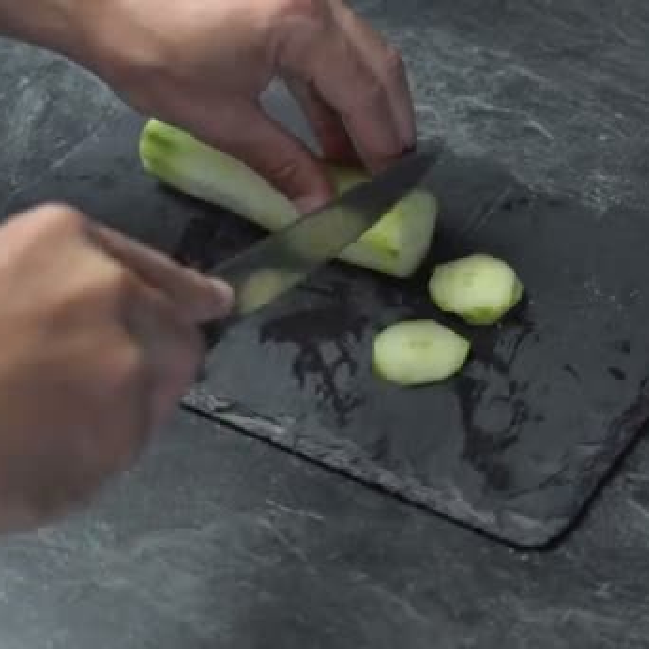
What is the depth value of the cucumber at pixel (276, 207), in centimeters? 104.4 centimeters.
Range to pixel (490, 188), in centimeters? 107.6 centimeters.
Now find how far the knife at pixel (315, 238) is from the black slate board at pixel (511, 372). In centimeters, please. 9.8 centimeters.
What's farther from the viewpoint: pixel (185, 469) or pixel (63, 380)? Pixel (185, 469).
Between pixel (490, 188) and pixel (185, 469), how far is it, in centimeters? 20.8 centimeters.
